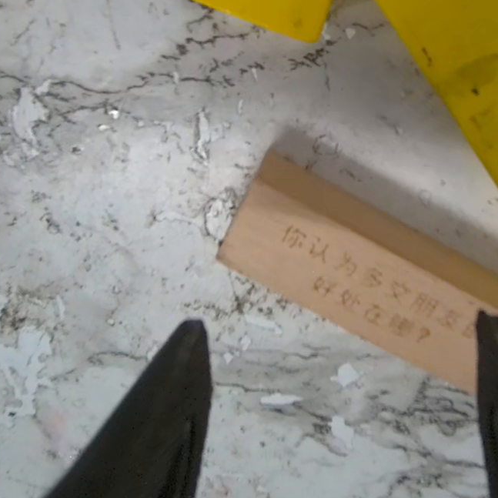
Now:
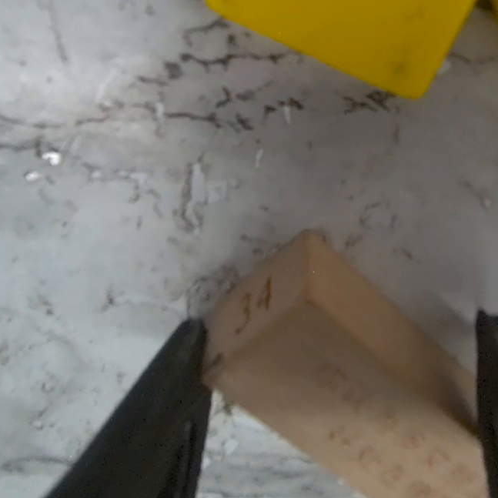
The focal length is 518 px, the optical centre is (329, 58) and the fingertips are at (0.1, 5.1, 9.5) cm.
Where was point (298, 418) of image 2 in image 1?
[287, 277]
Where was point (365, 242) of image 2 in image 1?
[319, 164]
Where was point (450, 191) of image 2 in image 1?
[372, 123]
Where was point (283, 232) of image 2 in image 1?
[261, 158]
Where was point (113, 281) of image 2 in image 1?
[155, 202]
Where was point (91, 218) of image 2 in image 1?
[139, 155]
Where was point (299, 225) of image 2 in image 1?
[269, 149]
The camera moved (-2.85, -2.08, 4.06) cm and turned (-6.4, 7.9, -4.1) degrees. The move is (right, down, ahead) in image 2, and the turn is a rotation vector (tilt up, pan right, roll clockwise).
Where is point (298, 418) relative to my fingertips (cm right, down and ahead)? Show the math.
Same point in image 1: (287, 277)
Lens distortion: small
Corrected for the turn = (287, 277) rotated by (6.4, -7.9, 4.1) degrees = (204, 210)
Disparity in y = 210 - 418 = -208 px
Pixels from centre = 210 - 58 = 152 px
Depth = (focal length * move down - pixels from centre * move ahead) / disparity = (518 * (-2.08) - 152 * 4.06) / (-208) = (-1077.44 - 617.12) / (-208) = -1694.56 / (-208) = 8.1 cm
Right of the camera ≈ -0.5 cm
Down from the camera ≈ 5.3 cm
Offset = (right, down, depth) - fingertips = (-0.5, 5.3, 8.1) - (0.1, 5.1, 9.5) = (-0.6, 0.2, -1.4) cm
Would the fingertips close on that exact spot? yes
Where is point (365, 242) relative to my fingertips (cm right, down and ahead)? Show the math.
Same point in image 1: (319, 164)
Lens distortion: small
Corrected for the turn = (319, 164) rotated by (6.4, -7.9, 4.1) degrees = (242, 102)
Disparity in y = 102 - 242 = -140 px
Pixels from centre = 102 - 58 = 44 px
Depth = (focal length * move down - pixels from centre * move ahead) / disparity = (518 * (-2.08) - 44 * 4.06) / (-140) = (-1077.44 - 178.64) / (-140) = -1256.08 / (-140) = 9.0 cm
Right of the camera ≈ 0.6 cm
Down from the camera ≈ 3.0 cm
Offset = (right, down, depth) - fingertips = (0.6, 3.0, 9.0) - (0.1, 5.1, 9.5) = (0.5, -2.1, -0.5) cm
Would the fingertips close on that exact spot? no
